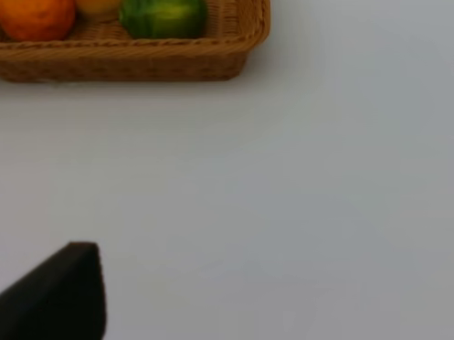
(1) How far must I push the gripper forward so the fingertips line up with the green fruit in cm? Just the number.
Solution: 42.4
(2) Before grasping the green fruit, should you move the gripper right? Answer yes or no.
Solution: No.
